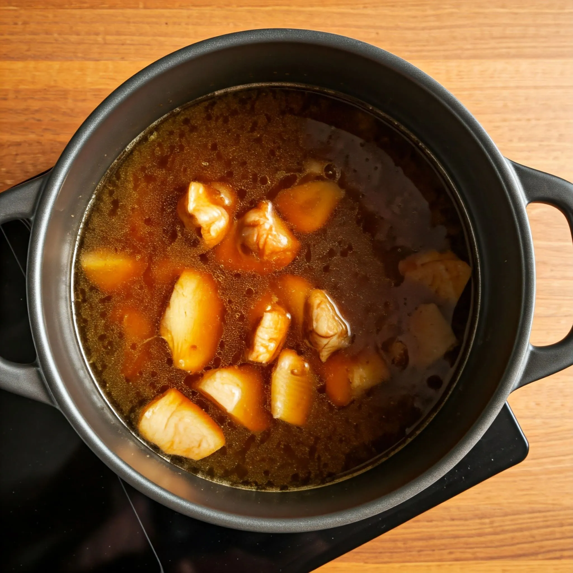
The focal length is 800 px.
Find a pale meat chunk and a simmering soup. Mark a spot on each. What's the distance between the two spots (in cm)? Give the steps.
Pale meat chunk: at (192, 321), depth ≈ 41.4 cm
Simmering soup: at (274, 287), depth ≈ 42.3 cm
Gap across the image ≈ 4.6 cm
Depth gap = 42.3 − 41.4 = 0.9 cm
Straight-line distance = √(gap across the image² + depth gap²) = √(4.6² + 0.9²) = 4.7 cm
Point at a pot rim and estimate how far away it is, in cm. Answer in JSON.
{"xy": [38, 286], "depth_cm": 37.5}
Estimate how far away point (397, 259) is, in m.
0.423
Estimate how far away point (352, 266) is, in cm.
42.2
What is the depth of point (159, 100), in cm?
41.1
